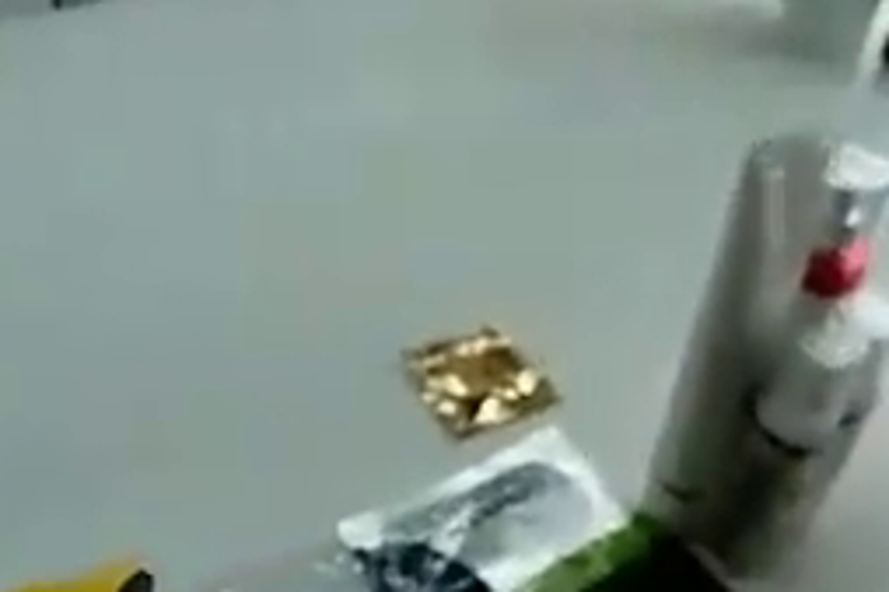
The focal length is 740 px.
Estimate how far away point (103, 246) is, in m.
0.43
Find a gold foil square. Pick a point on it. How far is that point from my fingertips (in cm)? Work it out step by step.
Where the fingertips would meet: at (533, 546), depth ≈ 12.4 cm
Gold foil square: at (470, 380), depth ≈ 37.7 cm
Forward = object depth - fingertip depth = 37.7 - 12.4 = 25.3 cm
Right of the fingertips ≈ -3.7 cm
Down from the fingertips ≈ 1.1 cm
Distance = sqrt(forward^2 + right^2 + down^2) = sqrt(25.3^2 + (-3.7)^2 + 1.1^2) = 25.6 cm
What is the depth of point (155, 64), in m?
0.70
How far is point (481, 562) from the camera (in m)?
0.28
